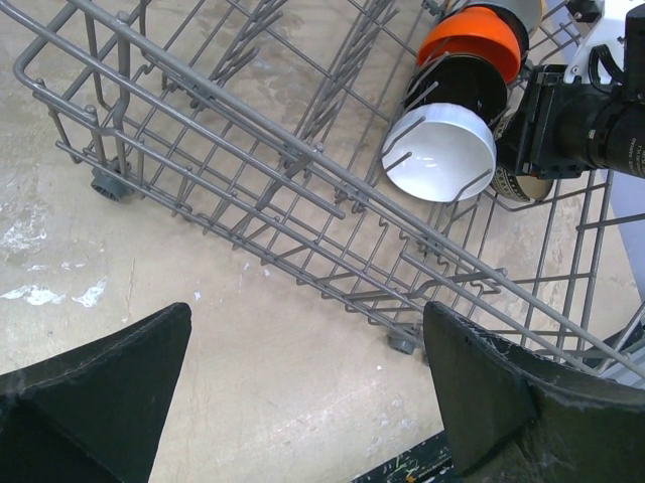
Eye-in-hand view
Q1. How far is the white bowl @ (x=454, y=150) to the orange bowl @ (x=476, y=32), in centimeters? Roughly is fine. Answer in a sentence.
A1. The distance of the white bowl @ (x=454, y=150) from the orange bowl @ (x=476, y=32) is about 12 cm.

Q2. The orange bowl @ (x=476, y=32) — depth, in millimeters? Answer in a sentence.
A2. In camera coordinates, the orange bowl @ (x=476, y=32) has a depth of 407 mm.

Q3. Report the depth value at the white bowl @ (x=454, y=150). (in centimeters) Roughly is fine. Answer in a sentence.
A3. Measured from the camera, the white bowl @ (x=454, y=150) is 41 cm away.

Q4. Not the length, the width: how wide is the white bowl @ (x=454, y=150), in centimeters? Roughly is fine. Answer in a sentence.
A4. Width-wise, the white bowl @ (x=454, y=150) comes in at 12 cm.

